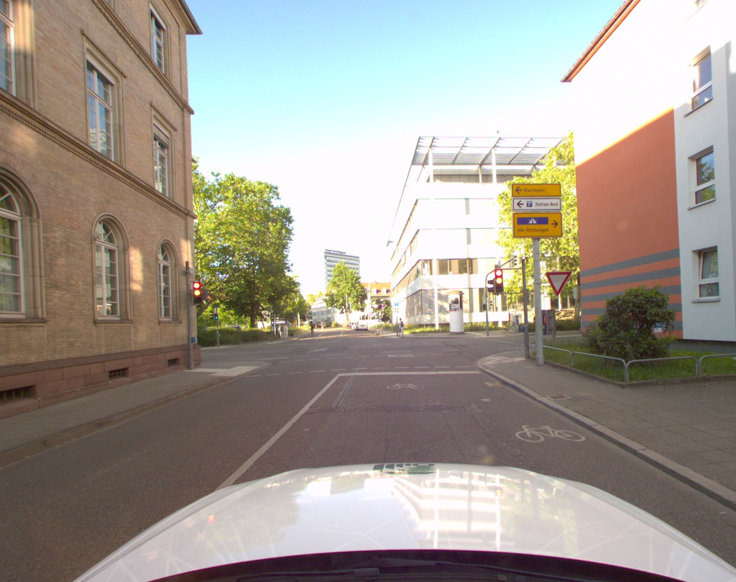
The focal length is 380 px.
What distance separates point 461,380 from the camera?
9495mm

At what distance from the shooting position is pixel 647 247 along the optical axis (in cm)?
1241

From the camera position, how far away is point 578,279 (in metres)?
17.8

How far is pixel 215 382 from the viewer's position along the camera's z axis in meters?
11.2

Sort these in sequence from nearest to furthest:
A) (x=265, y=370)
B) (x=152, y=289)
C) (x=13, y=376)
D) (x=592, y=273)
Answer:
(x=13, y=376), (x=152, y=289), (x=265, y=370), (x=592, y=273)

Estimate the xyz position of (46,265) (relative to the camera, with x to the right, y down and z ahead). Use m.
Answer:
(-6.73, -0.49, 8.68)

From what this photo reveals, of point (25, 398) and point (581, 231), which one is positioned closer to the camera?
point (25, 398)

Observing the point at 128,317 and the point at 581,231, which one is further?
the point at 581,231

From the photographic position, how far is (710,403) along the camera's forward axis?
5317 mm

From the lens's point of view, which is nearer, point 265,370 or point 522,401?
point 522,401

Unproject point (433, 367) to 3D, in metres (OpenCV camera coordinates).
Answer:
(2.22, 2.50, 12.07)

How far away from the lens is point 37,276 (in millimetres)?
8445

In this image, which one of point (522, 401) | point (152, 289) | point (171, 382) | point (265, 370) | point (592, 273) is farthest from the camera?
point (592, 273)

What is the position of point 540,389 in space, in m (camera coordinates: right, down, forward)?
(3.72, 2.08, 7.64)

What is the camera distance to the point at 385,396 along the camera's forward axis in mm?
7641

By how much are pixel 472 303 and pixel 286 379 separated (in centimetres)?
3910

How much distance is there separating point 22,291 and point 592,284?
18203mm

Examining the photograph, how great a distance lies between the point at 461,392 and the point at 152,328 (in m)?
10.0

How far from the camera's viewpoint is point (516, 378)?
8986 millimetres

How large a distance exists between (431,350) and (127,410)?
1334 cm

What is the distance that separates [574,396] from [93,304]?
11207 mm

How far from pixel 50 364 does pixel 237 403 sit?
4067 millimetres

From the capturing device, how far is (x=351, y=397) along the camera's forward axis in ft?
25.0
